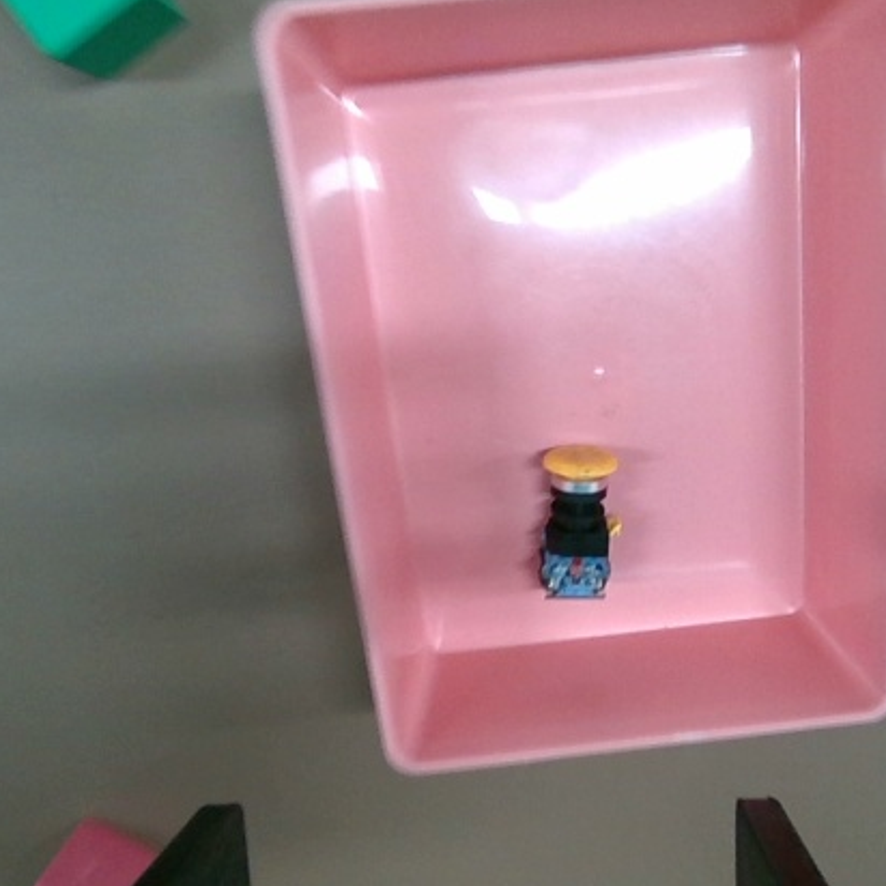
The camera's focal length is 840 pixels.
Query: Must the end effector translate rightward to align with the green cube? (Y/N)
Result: N.
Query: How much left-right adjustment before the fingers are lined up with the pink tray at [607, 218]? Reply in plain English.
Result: The TCP must translate sideways to align with the pink tray, by 43 millimeters to the right.
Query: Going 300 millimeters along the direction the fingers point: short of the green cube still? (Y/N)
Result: N.
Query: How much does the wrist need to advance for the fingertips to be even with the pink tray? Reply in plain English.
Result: Along where the gripper points, the separation between its tips and the pink tray is 270 millimeters.
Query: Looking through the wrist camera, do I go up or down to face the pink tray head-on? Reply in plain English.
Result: For the fingers to point right at the pink tray, the wrist-cam view says move up.
